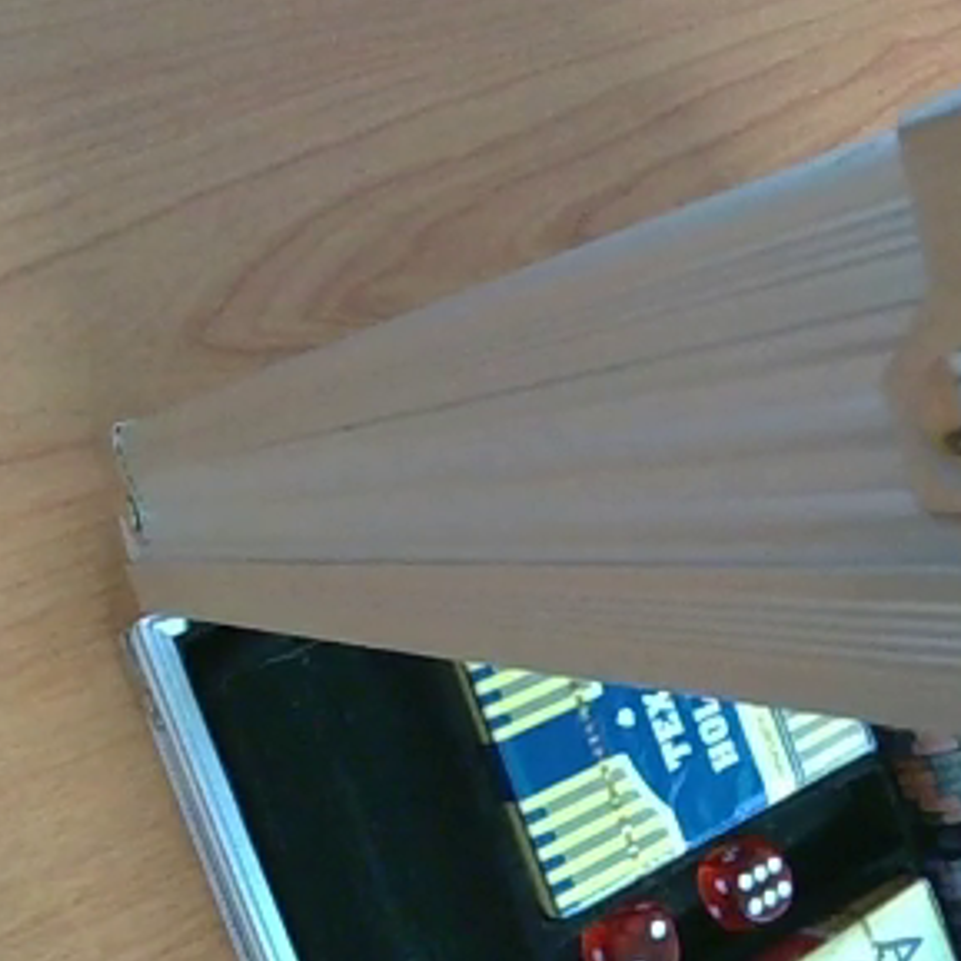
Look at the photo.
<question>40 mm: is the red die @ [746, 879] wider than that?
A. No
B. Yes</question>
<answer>A</answer>
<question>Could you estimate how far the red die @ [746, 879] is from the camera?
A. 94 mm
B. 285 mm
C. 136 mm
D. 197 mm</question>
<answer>B</answer>
